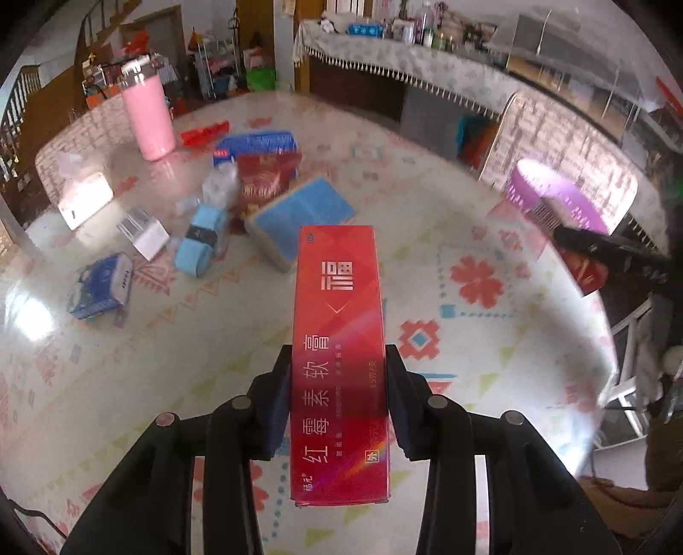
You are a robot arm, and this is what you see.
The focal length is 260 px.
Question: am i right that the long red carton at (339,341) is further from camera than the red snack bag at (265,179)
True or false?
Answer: false

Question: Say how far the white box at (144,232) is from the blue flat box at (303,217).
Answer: Roughly 0.148 meters in a straight line.

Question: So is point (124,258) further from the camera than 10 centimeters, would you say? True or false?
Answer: true

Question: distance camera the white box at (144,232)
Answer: I'd say 0.185 meters.

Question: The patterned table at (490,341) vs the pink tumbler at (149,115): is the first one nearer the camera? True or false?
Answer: true

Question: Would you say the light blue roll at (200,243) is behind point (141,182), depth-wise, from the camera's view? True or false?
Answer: false

